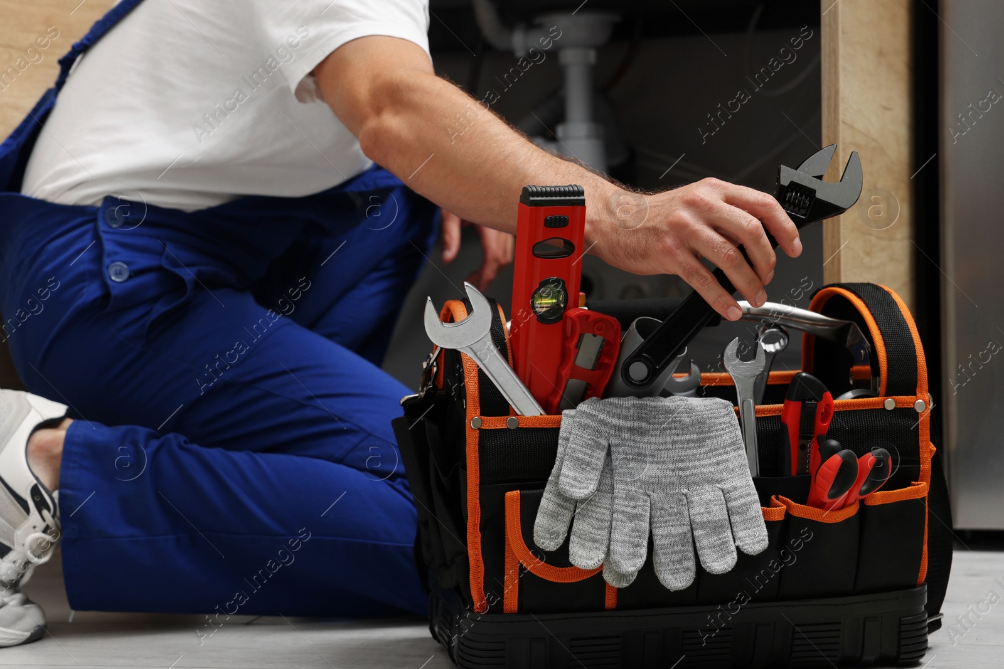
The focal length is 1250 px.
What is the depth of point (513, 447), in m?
0.992
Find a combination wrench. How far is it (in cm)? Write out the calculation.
Pixel: (746, 395)
Opposite edges: (738, 337), (754, 476)
Size in the image = √((754 - 738)² + (476 - 337)²) = 140 px
Physical size ≈ 11.9 cm
Depth = focal length × physical size / size in the image = 1250 × 11.9 / 140 = 106.2 cm
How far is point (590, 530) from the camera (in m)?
0.979
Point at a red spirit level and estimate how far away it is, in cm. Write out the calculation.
Pixel: (544, 280)
Opposite edges: (534, 396), (555, 185)
Size in the image = √((555 - 534)² + (396 - 185)²) = 212 px
Physical size ≈ 16.3 cm
Depth = focal length × physical size / size in the image = 1250 × 16.3 / 212 = 96.1 cm
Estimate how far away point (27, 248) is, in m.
1.417
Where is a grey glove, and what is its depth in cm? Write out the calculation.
Pixel: (667, 481)
Opposite edges: (585, 401), (754, 553)
Size in the image = √((754 - 585)² + (553 - 401)²) = 227 px
Physical size ≈ 17.9 cm
Depth = focal length × physical size / size in the image = 1250 × 17.9 / 227 = 98.6 cm
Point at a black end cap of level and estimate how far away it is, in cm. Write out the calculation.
Pixel: (552, 195)
Opposite edges: (519, 195), (585, 195)
Size in the image = 585 - 519 = 66 px
Physical size ≈ 4.9 cm
Depth = focal length × physical size / size in the image = 1250 × 4.9 / 66 = 92.8 cm
